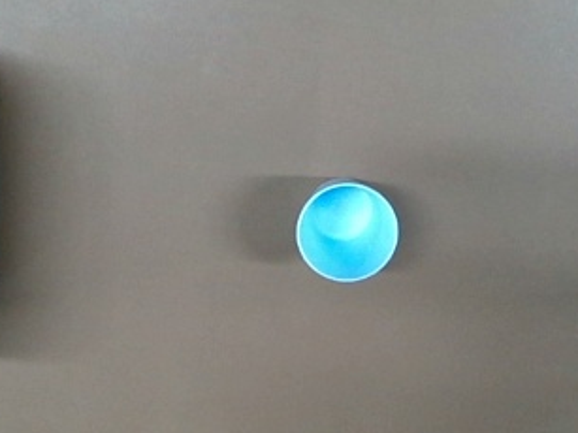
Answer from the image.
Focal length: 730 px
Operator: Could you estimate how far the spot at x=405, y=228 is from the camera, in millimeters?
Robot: 648 millimeters
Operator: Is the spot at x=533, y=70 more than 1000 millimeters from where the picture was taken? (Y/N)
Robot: N
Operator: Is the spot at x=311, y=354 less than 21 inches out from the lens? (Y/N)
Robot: N
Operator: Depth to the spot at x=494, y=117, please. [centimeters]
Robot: 62.7 centimeters
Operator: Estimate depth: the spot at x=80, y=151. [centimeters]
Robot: 62.4 centimeters
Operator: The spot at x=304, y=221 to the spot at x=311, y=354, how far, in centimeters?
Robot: 13.6 centimeters
